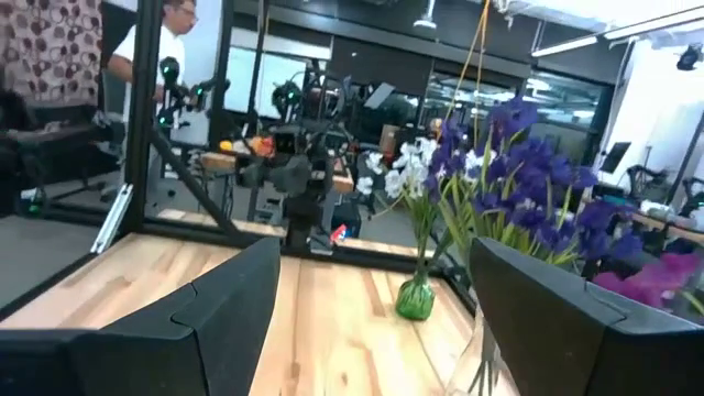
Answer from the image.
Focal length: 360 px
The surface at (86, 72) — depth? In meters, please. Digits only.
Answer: 3.255
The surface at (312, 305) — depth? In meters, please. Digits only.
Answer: 0.641
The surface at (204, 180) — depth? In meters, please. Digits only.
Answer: 1.892
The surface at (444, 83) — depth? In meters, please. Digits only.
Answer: 4.725
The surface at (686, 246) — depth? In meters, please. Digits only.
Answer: 2.694
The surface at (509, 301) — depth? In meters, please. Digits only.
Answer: 0.086
